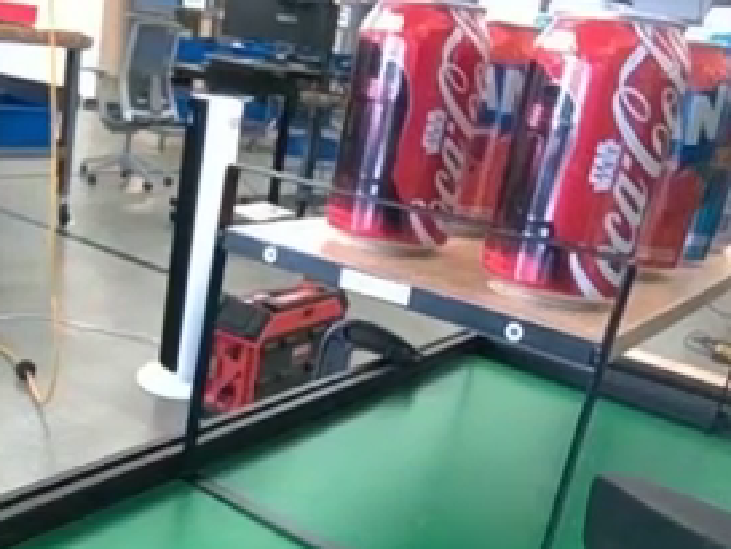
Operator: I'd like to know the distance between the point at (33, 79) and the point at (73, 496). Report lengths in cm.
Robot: 384.6
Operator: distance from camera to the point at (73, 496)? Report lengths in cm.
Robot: 39.6
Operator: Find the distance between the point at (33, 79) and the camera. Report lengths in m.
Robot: 3.844
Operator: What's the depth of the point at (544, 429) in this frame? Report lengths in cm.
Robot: 62.5
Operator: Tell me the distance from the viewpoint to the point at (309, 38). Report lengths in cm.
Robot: 365.2
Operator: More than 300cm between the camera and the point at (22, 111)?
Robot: Yep.
